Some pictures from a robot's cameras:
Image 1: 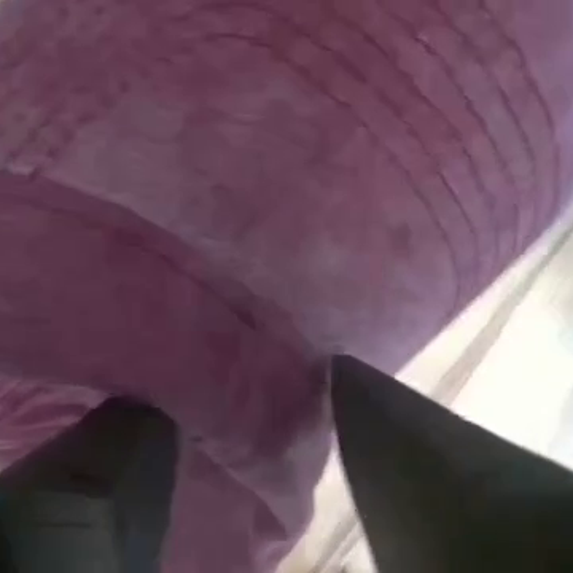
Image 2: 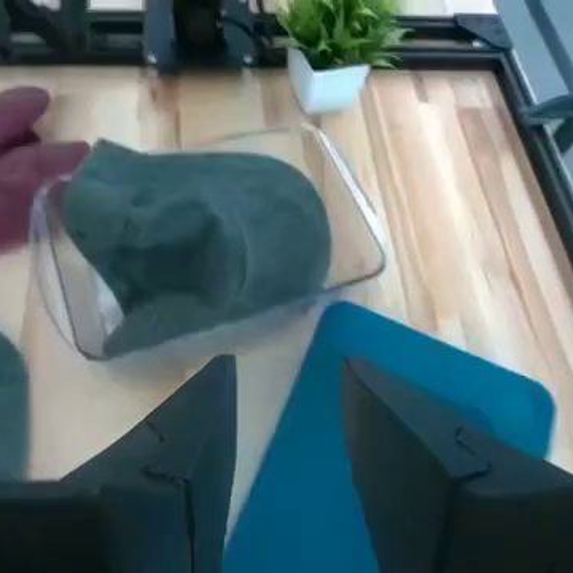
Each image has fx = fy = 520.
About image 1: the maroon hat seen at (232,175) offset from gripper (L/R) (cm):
0.6 left
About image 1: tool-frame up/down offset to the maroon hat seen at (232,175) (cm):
4.0 up
